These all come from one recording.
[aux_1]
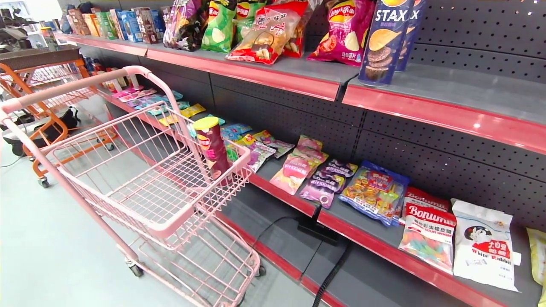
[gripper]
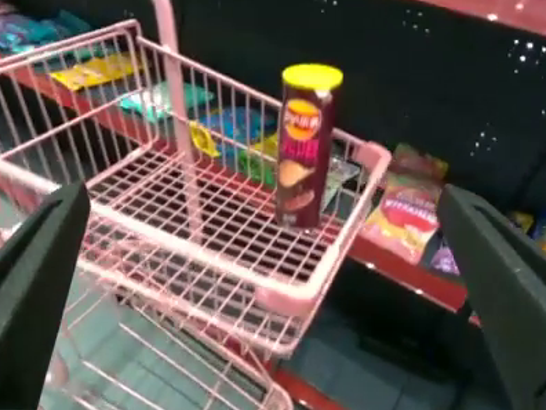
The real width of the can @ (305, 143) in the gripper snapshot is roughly 6 cm.
